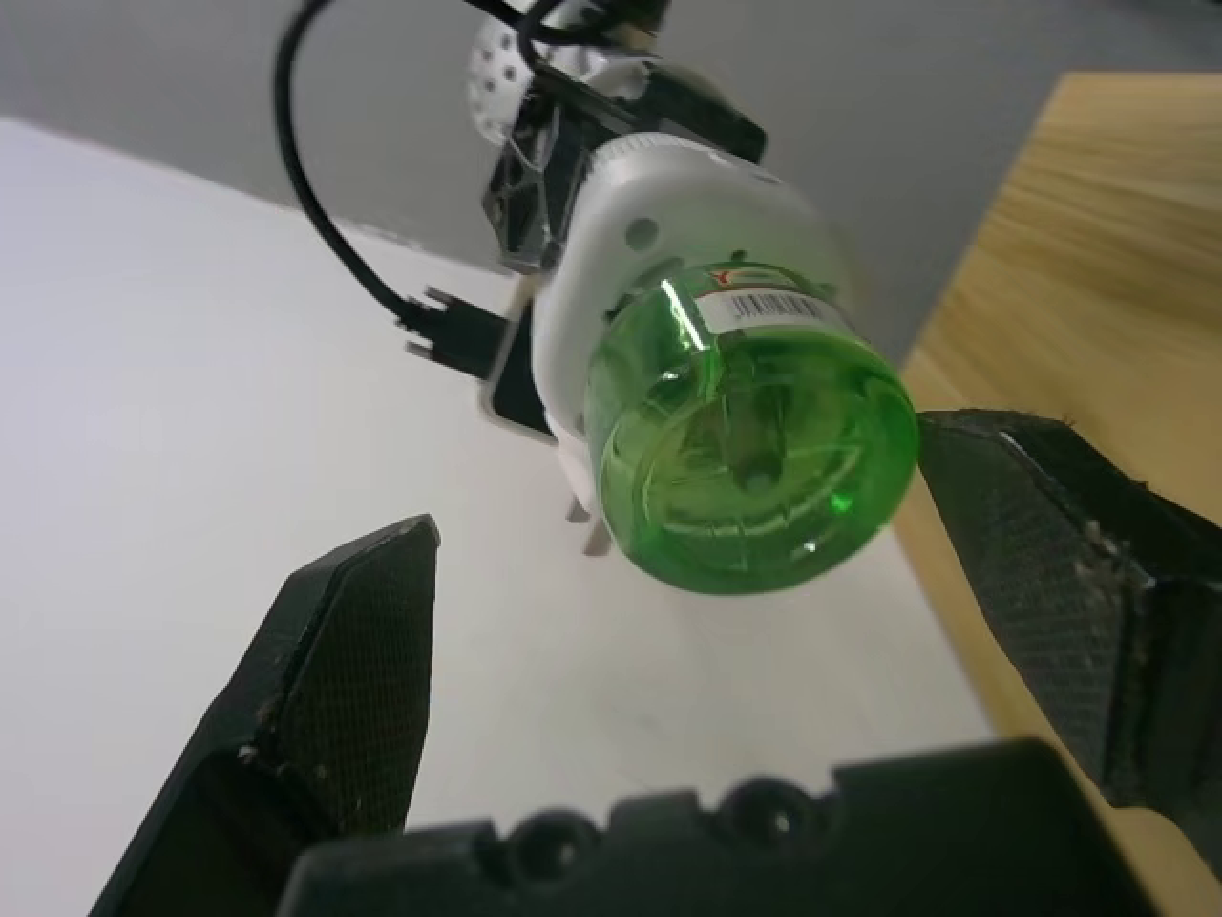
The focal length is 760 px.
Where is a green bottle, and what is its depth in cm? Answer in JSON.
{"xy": [745, 373], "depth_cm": 10.0}
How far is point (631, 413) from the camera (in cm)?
10.6
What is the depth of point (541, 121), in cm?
16.5
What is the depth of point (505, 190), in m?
0.187
